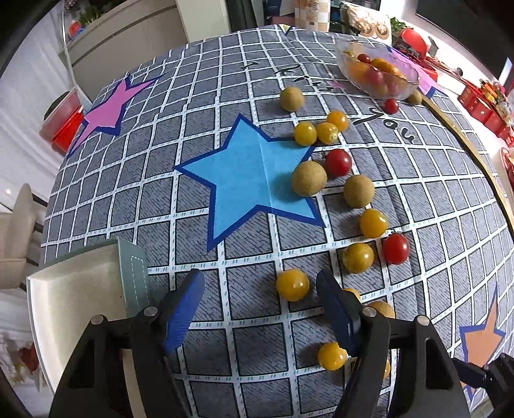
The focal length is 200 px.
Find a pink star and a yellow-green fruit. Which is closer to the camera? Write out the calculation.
Pink star: at (104, 118), depth ~ 23.3 cm
Yellow-green fruit: at (309, 176), depth ~ 13.1 cm
Comparison: 13.1 < 23.3
Answer: yellow-green fruit
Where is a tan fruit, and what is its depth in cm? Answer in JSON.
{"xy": [291, 100], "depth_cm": 16.8}
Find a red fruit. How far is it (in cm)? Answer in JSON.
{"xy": [338, 161], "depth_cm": 13.8}
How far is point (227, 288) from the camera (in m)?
0.129
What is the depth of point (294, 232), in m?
0.139
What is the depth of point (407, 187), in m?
0.143
